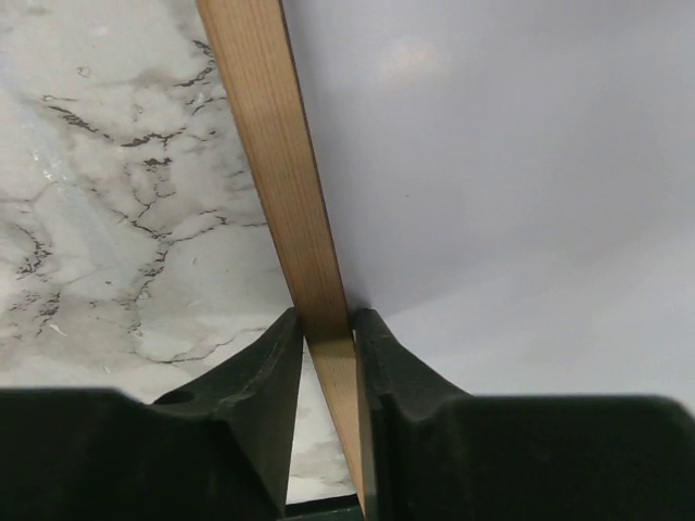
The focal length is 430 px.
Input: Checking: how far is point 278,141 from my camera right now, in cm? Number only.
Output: 10.5
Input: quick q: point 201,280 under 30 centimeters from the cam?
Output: yep
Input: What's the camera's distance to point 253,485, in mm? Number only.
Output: 71
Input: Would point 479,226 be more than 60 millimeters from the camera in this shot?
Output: yep
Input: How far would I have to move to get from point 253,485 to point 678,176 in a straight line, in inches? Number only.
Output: 6.0
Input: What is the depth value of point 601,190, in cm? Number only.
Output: 13.5
